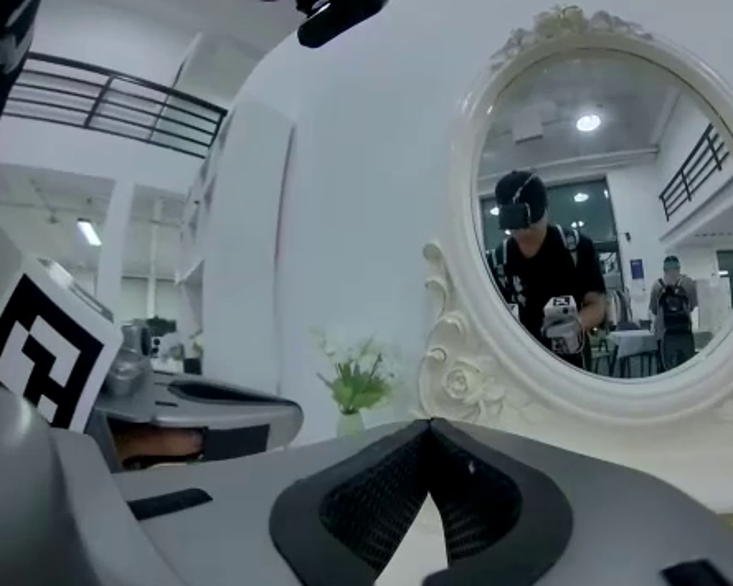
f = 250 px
Input: Which is nearer to us in this shot, pixel (520, 190) or pixel (406, 278)?
Output: pixel (520, 190)
Input: Could you check which is nearer to the camera, pixel (335, 169) or pixel (238, 101)?
Output: pixel (335, 169)
Input: What distance is pixel (365, 192) from the camera at, in cm? Leave out the unit.
Output: 59.5
Input: Of pixel (608, 131) and pixel (629, 449), which is a longer way from the camera?
Output: pixel (608, 131)
Input: Estimate how far pixel (629, 449) lies from pixel (335, 169) in the physical scene. Use cm. Leave out the unit.
Output: 88.5
